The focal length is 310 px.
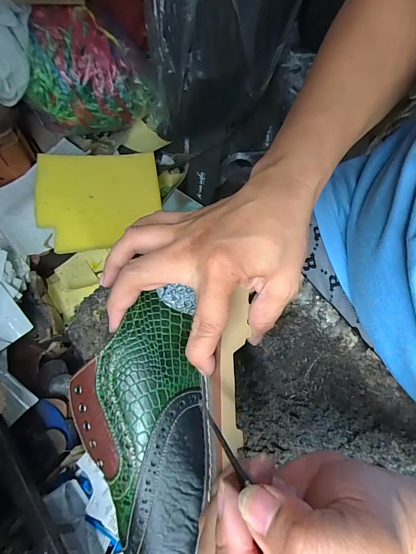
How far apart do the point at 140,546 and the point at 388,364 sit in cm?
23.5

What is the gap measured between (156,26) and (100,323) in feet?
1.894

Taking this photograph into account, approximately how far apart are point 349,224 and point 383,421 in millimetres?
186

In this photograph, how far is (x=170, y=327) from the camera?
0.725ft

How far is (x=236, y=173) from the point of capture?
0.879 metres

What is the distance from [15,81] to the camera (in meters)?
0.570

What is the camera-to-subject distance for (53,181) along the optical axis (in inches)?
26.91

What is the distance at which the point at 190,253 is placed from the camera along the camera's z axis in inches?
7.88

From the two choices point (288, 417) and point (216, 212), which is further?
point (288, 417)

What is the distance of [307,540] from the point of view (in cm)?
11.2

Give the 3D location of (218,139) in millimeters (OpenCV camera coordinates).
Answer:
(28, -382, 844)

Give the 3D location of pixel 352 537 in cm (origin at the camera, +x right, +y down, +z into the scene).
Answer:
(5.5, 9.9, 11.6)

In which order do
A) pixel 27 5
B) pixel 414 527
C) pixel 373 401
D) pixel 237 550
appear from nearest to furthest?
pixel 237 550
pixel 414 527
pixel 373 401
pixel 27 5

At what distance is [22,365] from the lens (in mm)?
660

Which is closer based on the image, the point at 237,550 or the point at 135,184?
the point at 237,550

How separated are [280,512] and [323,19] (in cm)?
107.6

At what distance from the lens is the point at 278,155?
0.713ft

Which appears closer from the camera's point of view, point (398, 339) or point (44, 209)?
point (398, 339)

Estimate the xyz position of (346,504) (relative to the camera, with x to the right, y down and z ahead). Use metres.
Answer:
(0.060, 0.098, 0.131)

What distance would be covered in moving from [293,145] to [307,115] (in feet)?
0.090

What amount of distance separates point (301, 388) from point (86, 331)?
23.8cm

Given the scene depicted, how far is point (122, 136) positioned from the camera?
2.604 ft

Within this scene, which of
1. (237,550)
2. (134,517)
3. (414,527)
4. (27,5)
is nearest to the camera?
(237,550)
